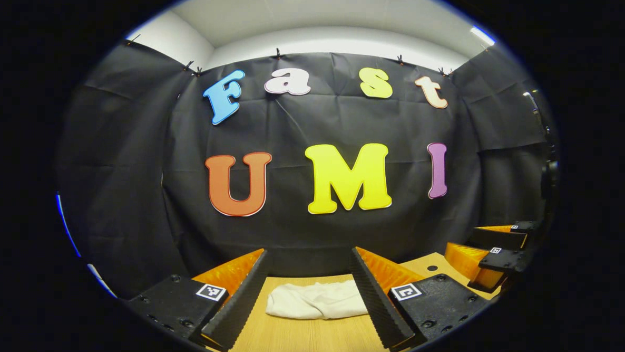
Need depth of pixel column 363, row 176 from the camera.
It's about 62.5 cm away.
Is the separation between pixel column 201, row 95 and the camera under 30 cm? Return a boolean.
False
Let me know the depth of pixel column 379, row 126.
Depth: 64.9 cm.
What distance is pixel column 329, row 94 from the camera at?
Maybe 66.1 cm.
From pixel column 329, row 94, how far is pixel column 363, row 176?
Roughly 42.7 cm.
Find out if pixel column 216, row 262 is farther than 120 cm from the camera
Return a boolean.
False
